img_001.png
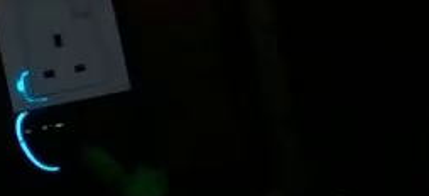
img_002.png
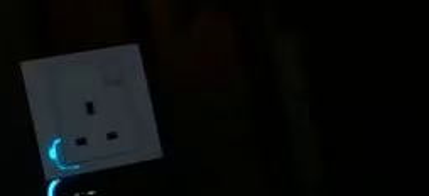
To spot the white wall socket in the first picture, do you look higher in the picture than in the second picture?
Yes.
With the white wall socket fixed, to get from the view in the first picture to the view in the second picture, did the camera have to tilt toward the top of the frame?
Yes.
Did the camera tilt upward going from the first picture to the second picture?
Yes.
